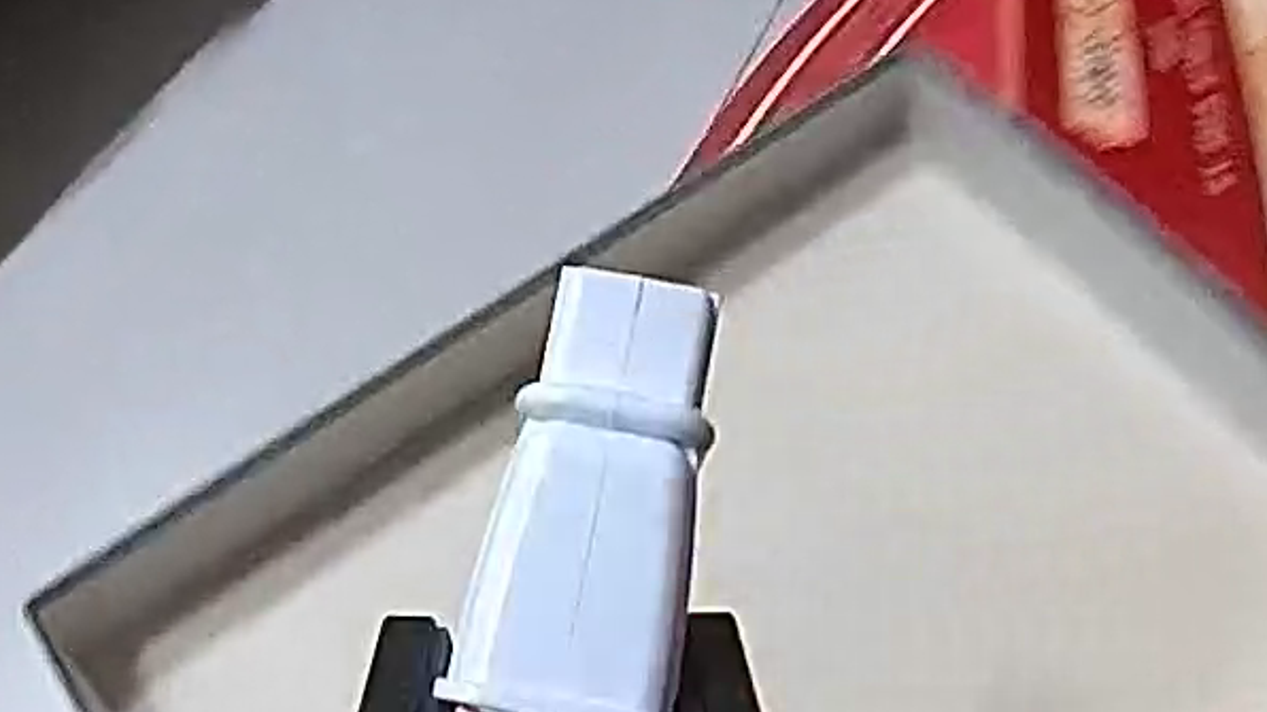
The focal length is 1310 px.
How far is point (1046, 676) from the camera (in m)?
0.30
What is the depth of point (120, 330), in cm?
88.1
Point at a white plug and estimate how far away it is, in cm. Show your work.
Location: (598, 528)
Edge pixels: (501, 485), (694, 519)
Size in pixels = √((694 − 501)² + (519 − 485)²) = 196 px
True size ≈ 1.6 cm
Depth = focal length × true size ÷ size in pixels = 1310 × 1.6 ÷ 196 = 10.7 cm
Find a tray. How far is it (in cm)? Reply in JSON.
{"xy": [1029, 647], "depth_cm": 30.2}
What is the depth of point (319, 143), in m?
1.00
